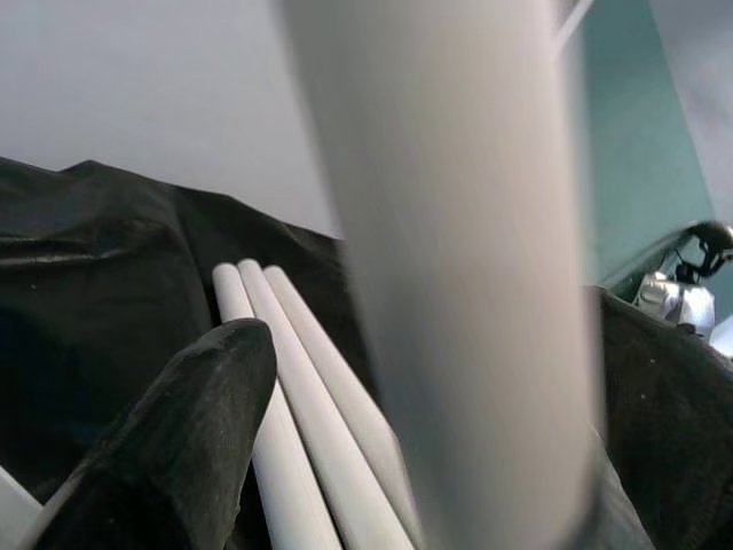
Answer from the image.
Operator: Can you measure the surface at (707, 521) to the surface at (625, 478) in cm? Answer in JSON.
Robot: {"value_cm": 1.2}
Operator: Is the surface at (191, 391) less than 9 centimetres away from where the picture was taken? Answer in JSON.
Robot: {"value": true}
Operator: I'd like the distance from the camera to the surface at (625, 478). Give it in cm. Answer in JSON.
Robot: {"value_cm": 7.4}
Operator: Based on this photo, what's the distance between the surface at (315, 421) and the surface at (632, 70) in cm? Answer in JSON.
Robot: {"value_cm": 91.1}
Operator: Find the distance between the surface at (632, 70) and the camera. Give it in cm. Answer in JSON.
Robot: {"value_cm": 85.3}
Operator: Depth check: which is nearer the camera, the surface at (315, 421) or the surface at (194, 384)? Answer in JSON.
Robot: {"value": "surface at (194, 384)"}
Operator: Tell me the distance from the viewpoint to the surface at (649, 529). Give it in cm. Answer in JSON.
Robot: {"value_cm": 6.8}
